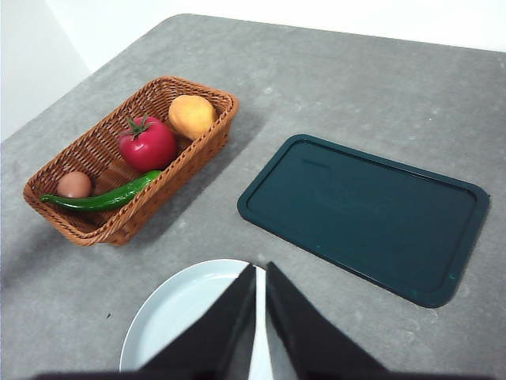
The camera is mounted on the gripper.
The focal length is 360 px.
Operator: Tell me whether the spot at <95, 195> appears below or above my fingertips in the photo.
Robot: The spot at <95, 195> appears above the fingertips in the photo.
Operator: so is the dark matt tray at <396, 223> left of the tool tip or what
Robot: No
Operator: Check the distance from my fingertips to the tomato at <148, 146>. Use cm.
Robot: The tomato at <148, 146> lies roughly 40.2 centimeters from the fingertips.
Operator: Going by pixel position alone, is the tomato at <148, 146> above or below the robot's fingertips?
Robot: In the photo, the tomato at <148, 146> is above the robot's fingertips.
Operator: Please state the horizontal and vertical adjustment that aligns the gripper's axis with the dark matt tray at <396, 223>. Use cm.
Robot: To center the dark matt tray at <396, 223> on the tool axis, the gripper moves 15.5 centimeters to the right and 11.1 centimeters down.
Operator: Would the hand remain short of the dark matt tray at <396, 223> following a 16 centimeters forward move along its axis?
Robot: Yes
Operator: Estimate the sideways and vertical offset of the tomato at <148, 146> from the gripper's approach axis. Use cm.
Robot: Aligning the claw with the tomato at <148, 146> in the gripper's frame takes 15.1 centimeters to the left and 5.0 centimeters down.
